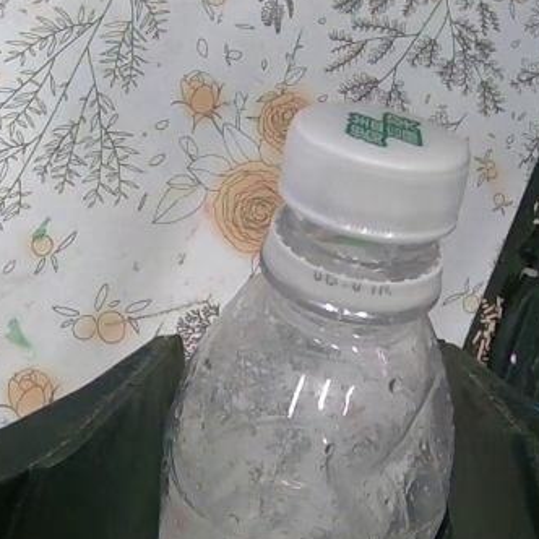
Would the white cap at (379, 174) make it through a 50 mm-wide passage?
yes
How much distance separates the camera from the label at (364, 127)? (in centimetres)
~9.9 cm
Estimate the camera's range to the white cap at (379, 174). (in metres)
~0.091 m
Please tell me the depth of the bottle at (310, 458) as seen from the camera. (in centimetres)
~10.7 cm
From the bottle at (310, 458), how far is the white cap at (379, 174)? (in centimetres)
~4.9 cm
